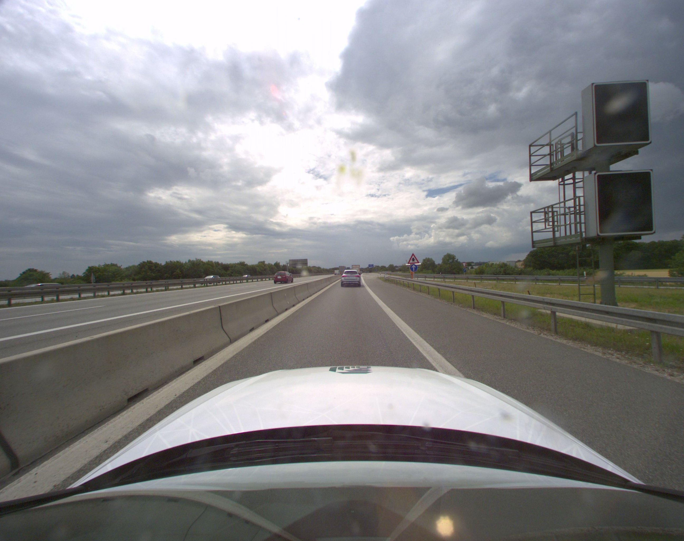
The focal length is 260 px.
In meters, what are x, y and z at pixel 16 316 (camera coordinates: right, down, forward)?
(-12.40, 1.76, 9.59)

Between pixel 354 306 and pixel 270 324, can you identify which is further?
pixel 354 306

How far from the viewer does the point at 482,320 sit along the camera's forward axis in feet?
24.4

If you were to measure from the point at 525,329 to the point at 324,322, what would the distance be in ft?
17.5

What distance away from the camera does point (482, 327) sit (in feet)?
21.6

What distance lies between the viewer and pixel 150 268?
3050 inches

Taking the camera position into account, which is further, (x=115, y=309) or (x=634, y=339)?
(x=115, y=309)

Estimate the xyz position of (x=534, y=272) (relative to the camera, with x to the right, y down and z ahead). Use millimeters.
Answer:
(28483, 495, 38870)

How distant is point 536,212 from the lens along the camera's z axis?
870 cm

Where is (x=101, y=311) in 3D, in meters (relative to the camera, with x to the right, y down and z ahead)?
(-10.14, 1.73, 10.58)

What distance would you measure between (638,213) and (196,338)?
1074cm

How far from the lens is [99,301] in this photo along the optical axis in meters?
14.4

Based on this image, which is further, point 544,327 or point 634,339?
point 544,327

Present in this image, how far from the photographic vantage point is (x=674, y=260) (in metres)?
28.0

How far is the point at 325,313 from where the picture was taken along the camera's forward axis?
356 inches

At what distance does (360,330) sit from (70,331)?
7.99 meters

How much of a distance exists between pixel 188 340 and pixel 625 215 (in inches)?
413

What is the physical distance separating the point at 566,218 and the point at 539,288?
13608 mm

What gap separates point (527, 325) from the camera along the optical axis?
6855 millimetres

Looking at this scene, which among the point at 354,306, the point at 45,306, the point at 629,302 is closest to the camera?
the point at 354,306

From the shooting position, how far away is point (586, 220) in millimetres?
6808

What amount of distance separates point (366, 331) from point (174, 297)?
49.2 feet

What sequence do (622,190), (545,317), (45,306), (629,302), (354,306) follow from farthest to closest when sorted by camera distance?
(45,306) → (629,302) → (354,306) → (545,317) → (622,190)
